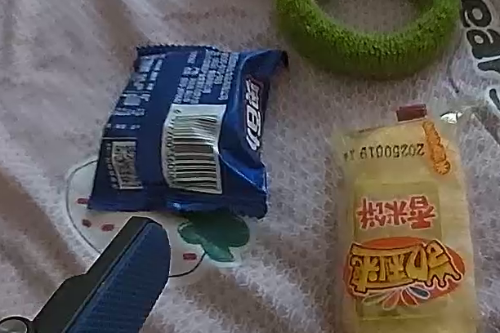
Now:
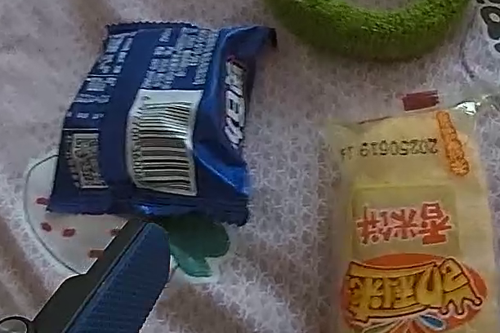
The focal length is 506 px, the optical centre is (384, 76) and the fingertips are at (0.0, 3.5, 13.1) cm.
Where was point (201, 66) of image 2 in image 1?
[224, 84]
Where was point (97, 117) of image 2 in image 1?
[134, 127]
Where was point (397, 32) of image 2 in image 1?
[392, 54]
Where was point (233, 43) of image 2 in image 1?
[251, 65]
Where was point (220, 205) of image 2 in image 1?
[242, 201]
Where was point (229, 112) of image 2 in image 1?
[249, 123]
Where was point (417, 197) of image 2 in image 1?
[407, 191]
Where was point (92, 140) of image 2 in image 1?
[130, 148]
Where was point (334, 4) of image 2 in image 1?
[337, 30]
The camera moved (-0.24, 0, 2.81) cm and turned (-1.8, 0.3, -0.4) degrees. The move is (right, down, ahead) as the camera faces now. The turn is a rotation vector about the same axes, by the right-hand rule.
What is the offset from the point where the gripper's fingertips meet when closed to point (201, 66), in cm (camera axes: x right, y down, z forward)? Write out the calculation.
Same point in image 1: (224, 84)
Lens distortion: too large to triangulate
Depth by eye ≈ 15.0 cm
Right of the camera ≈ -5.7 cm
Down from the camera ≈ -0.3 cm
From the fingertips = (right, down, depth) − fingertips = (-5.7, -0.3, 15.0) − (0.0, 3.5, 13.1) = (-5.7, -3.8, 1.9) cm
If I closed now, would that point be between the fingertips? no
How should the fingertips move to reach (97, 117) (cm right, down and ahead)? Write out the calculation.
Same point in image 1: (134, 127)
Lens distortion: too large to triangulate
Depth by eye ≈ 13.9 cm
Right of the camera ≈ -8.9 cm
Down from the camera ≈ 1.3 cm
From the fingertips = (right, down, depth) − fingertips = (-8.9, 1.3, 13.9) − (0.0, 3.5, 13.1) = (-8.9, -2.2, 0.8) cm
If I closed now, would that point be between the fingertips? no
